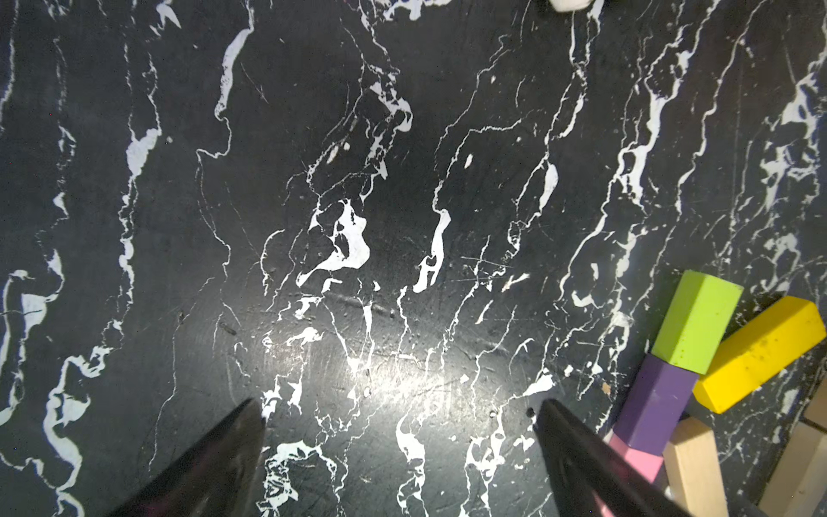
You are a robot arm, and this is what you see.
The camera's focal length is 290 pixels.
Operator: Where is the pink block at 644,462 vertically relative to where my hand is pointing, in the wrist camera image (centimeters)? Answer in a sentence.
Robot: Measured in the wrist cam image, the pink block at 644,462's vertical distance from the end effector's aim line is 12.7 cm down.
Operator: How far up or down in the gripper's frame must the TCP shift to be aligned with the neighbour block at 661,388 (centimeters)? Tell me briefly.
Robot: Move 7.7 cm down.
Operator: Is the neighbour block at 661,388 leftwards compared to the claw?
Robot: Nope
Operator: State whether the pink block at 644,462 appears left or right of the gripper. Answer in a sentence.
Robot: The lateral correction needed for the pink block at 644,462 is to the right.
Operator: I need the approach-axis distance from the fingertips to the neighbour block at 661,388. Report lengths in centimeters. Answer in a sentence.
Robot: For the fingertips to be even with the neighbour block at 661,388, the arm must advance 7.4 cm.
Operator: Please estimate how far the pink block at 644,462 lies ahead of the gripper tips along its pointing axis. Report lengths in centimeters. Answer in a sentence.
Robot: The remaining forward travel before the fingers are even with the pink block at 644,462 is 5.7 cm.
